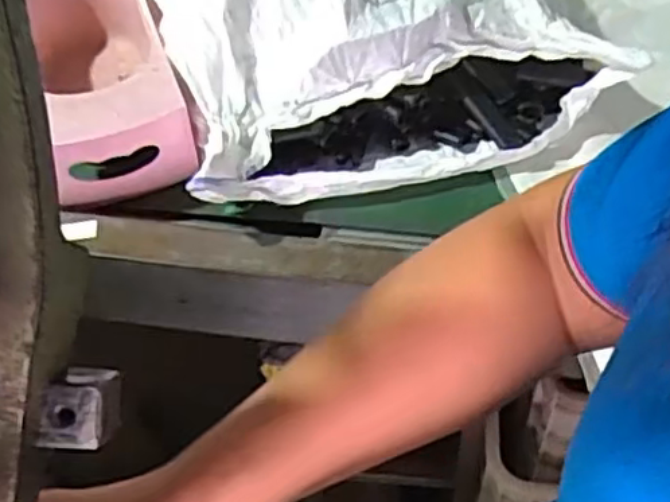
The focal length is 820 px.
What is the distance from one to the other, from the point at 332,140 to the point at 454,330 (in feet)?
1.51

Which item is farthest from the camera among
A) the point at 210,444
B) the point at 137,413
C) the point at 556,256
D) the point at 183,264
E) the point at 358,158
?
the point at 137,413

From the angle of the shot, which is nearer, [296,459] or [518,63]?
[296,459]

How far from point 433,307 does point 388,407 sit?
4.9cm

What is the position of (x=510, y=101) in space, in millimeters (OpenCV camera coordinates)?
(182, -155, 843)

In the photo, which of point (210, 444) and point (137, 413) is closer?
point (210, 444)

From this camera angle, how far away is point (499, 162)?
0.80m

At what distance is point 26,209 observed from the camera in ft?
0.73

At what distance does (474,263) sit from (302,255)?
1.163ft

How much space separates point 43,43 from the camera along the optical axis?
1000 mm

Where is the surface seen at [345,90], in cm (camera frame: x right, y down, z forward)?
(1.0, -15.6, 79.8)

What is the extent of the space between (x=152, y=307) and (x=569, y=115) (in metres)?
0.45

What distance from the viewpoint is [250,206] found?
30.97 inches

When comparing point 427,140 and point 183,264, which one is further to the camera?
point 427,140

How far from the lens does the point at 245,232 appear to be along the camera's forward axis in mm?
769

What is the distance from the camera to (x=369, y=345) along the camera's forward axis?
37.0 cm

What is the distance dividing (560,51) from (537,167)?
12.1 centimetres

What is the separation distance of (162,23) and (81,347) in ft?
2.44

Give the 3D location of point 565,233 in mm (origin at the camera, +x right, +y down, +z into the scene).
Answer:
(105, -8, 373)

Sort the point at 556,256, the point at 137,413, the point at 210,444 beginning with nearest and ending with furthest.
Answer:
1. the point at 210,444
2. the point at 556,256
3. the point at 137,413

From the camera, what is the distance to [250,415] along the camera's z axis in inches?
13.81

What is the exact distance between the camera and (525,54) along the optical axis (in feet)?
2.69

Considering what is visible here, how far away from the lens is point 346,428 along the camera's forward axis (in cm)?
35.2
